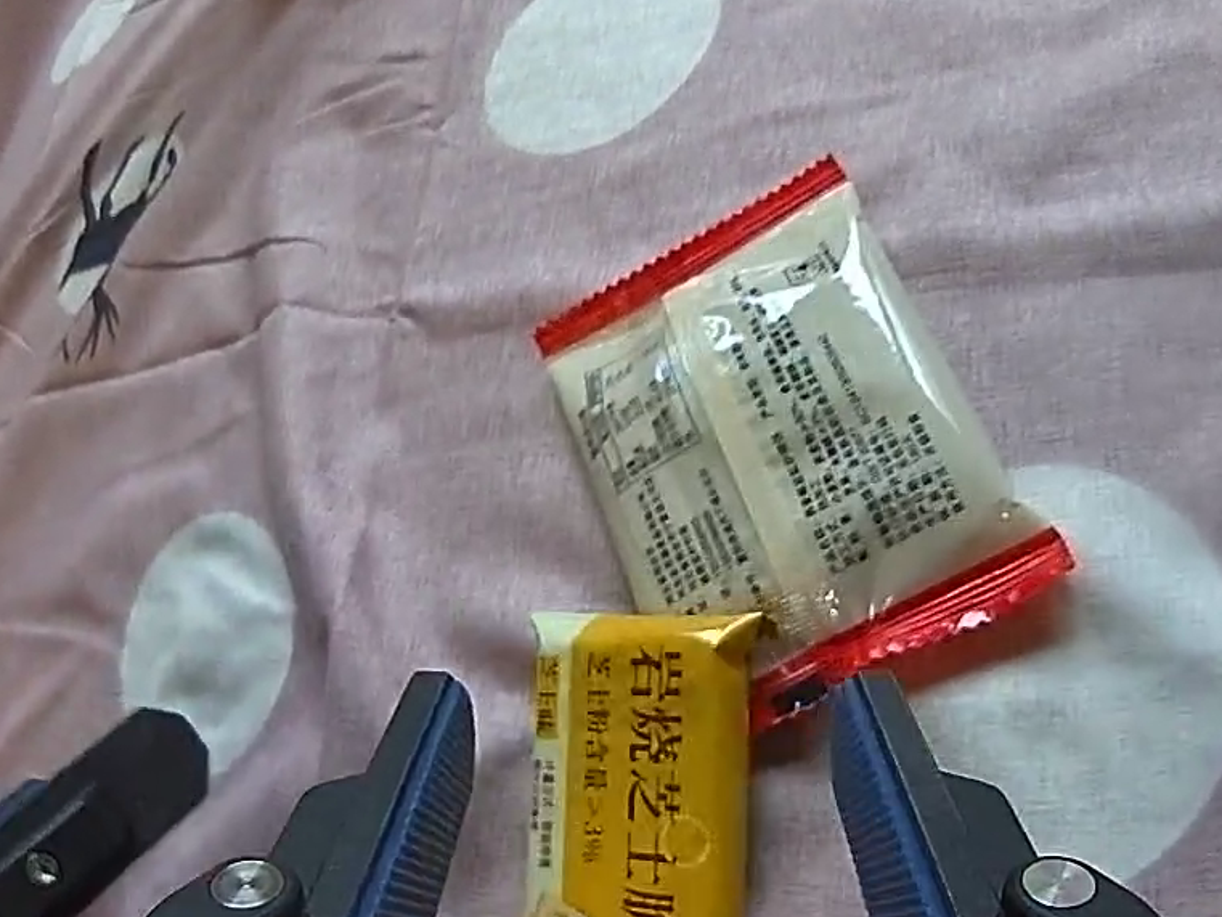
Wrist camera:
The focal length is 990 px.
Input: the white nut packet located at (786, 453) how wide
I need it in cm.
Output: 6.5 cm
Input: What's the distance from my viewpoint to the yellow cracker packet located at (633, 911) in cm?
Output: 14.0 cm
